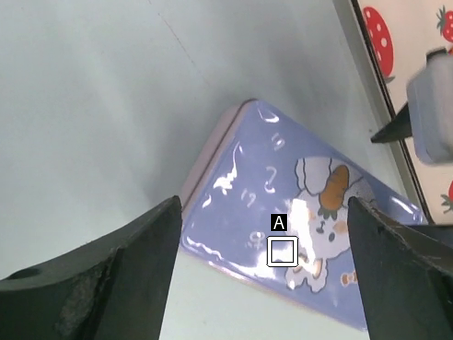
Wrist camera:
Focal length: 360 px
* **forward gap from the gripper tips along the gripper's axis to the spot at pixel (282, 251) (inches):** 1.4
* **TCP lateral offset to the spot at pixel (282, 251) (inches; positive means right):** 0.5
